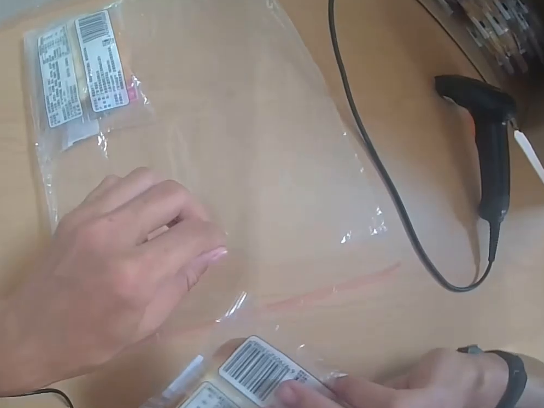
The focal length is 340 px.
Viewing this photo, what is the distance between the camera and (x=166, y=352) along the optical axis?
0.260 m

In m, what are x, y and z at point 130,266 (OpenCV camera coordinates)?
(-0.062, 0.027, 0.137)

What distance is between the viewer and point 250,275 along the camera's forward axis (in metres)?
0.279

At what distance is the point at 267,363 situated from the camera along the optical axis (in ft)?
0.597

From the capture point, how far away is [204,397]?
17.3cm

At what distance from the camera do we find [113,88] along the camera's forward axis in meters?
0.253

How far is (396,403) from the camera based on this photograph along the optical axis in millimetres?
138

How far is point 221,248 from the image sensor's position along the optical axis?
0.672 ft

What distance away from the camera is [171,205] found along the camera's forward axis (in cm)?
17.2

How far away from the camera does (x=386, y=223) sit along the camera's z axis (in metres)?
0.309

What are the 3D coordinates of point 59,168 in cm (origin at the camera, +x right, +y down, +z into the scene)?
(-17.7, -3.3, 24.2)
